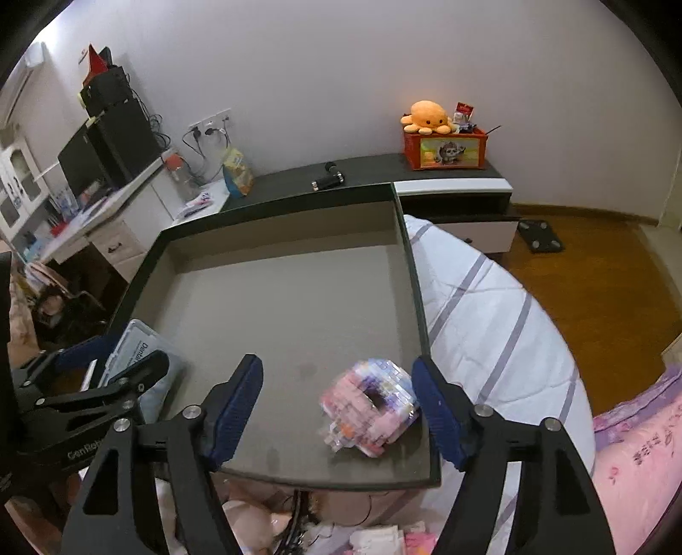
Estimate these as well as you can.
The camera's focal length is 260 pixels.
What's the camera's distance to pixel 173,340? Give it in cm. A rough figure will do. 23
How much farther from the viewer is pixel 488,173 than pixel 186,313? Give it in cm. A rough figure will do. 61
What depth would a depth sensor at the camera report for pixel 383,328? Give it in cm. A rough figure will do. 20
Work out how far pixel 266,150 is from the camera's viewpoint. Give it in cm. A rough figure will do. 108
